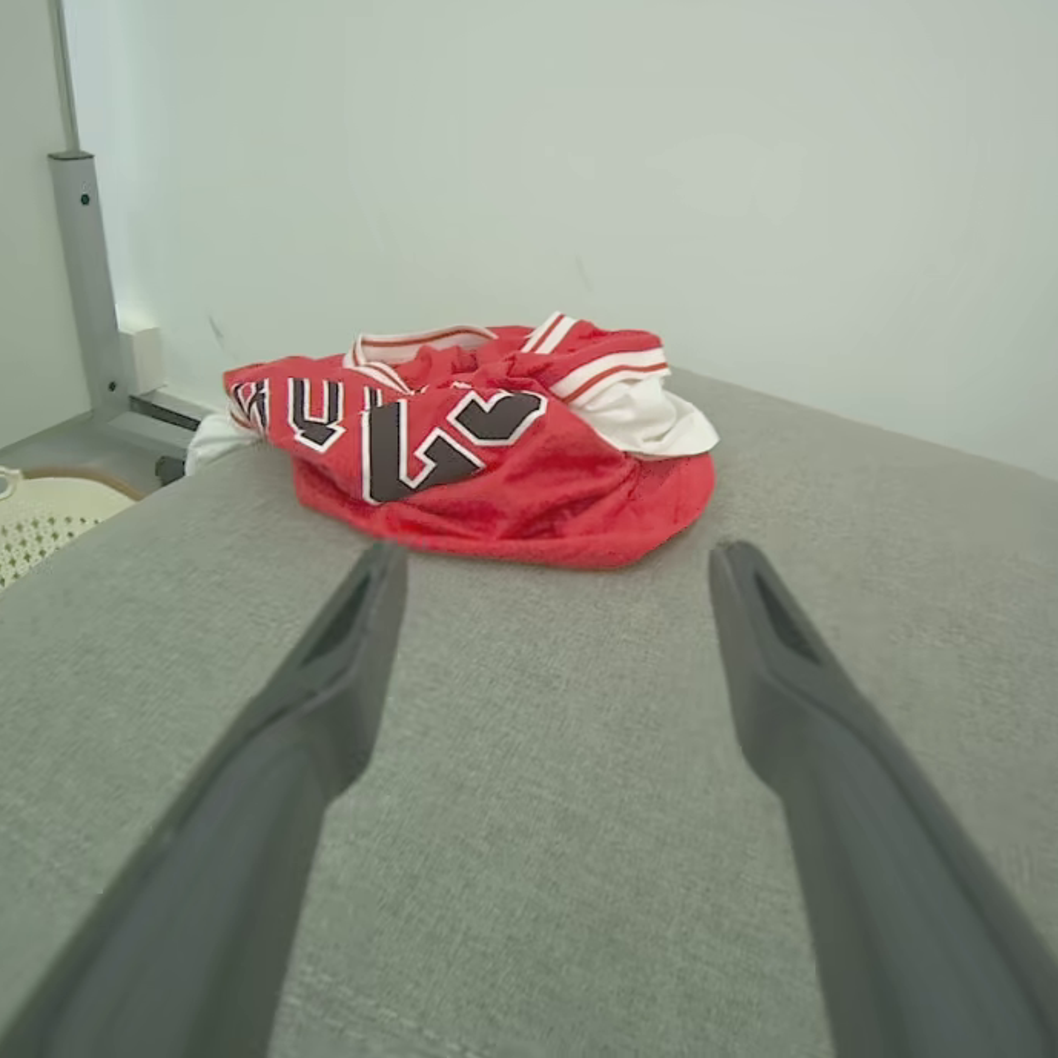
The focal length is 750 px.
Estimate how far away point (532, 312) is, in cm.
76.9
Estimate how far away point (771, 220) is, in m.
0.66
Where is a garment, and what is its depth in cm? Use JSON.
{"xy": [487, 441], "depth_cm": 32.9}
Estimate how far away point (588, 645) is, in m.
0.29
